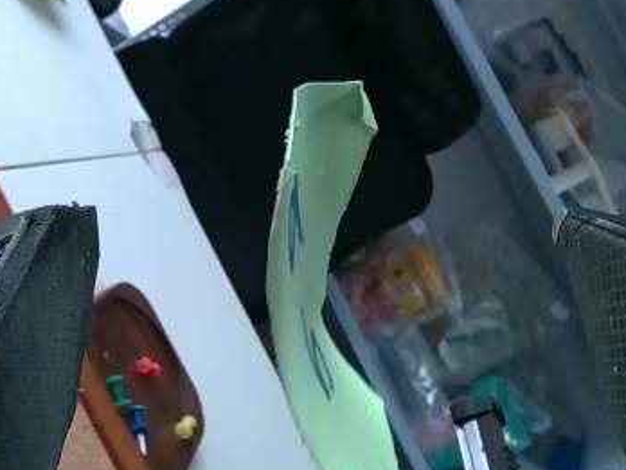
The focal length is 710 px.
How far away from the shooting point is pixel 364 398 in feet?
0.654

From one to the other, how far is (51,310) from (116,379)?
0.244 meters

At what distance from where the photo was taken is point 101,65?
0.585 m

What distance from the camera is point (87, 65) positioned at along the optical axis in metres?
0.552

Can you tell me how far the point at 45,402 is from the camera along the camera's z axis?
0.269 feet

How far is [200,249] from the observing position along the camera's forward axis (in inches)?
23.25

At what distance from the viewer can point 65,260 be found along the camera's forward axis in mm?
89

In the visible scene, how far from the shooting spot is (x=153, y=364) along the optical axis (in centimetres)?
35.6

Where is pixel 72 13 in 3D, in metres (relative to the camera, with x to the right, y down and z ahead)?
(-0.206, -0.190, 0.581)

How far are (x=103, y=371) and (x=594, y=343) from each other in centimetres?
25.3

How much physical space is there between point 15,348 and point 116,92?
552 millimetres

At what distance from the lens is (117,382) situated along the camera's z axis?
31.4 centimetres

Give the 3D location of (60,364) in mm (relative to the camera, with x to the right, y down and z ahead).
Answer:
(-32, 16, 88)

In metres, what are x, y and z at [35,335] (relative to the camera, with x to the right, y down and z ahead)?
(-0.031, 0.011, 0.077)

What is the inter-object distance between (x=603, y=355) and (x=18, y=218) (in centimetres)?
7.8

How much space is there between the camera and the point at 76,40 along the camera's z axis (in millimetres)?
559
